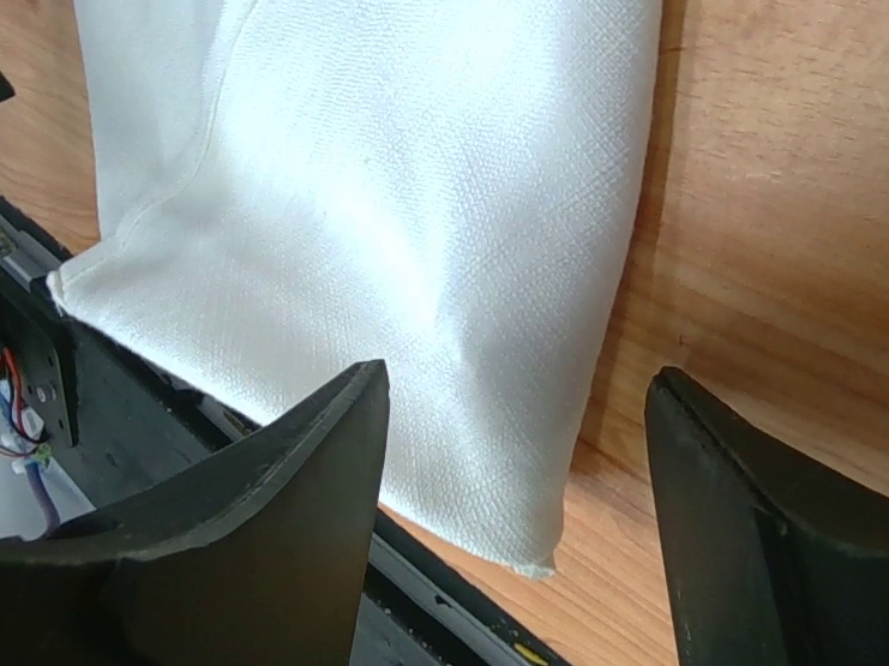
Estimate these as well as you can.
From the wrist camera, does the cloth at (367, 28) show up left or right of the gripper? Tell me briefly. Answer: Pretty sure it's left.
how far is the cloth at (367, 28) in front of gripper along the direction its pointing
Tell me briefly. Answer: 7.5 centimetres along the approach axis.
